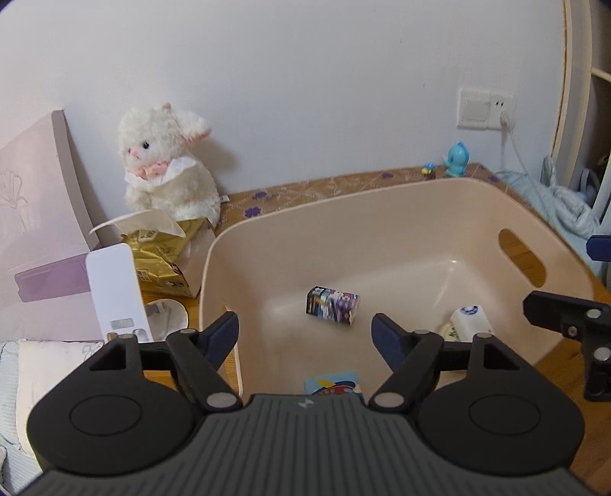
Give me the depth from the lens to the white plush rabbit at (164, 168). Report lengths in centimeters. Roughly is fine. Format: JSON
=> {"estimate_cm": 37}
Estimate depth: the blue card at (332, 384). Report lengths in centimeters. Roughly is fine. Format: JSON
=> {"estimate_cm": 22}
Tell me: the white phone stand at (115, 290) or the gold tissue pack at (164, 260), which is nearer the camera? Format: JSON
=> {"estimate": "white phone stand"}
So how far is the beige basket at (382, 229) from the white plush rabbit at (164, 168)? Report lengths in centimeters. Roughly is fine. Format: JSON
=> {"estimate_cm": 31}
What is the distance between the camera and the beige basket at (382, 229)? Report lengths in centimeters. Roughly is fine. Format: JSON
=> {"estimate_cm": 29}
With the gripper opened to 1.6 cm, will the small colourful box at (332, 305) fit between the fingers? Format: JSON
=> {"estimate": false}
